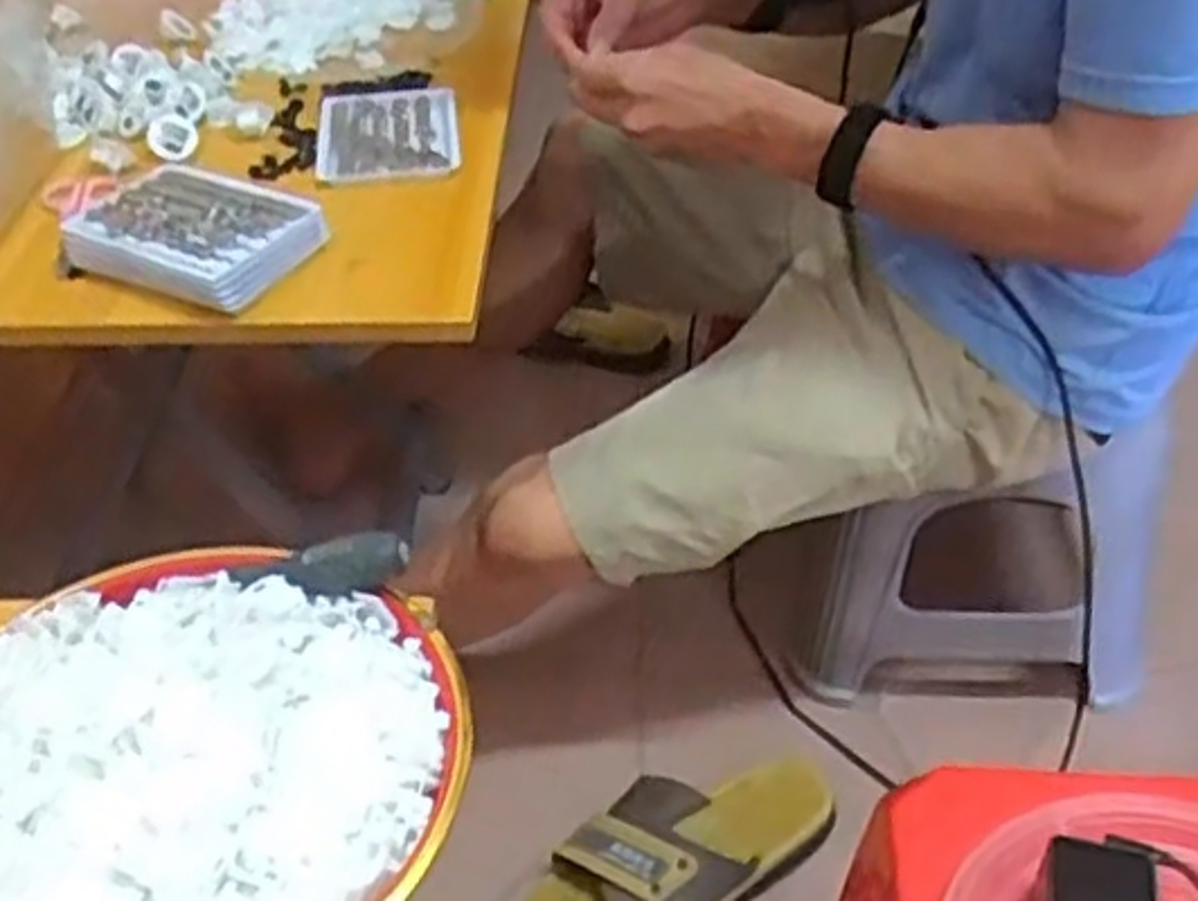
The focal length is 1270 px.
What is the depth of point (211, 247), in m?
0.779
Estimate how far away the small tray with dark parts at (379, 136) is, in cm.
91.5
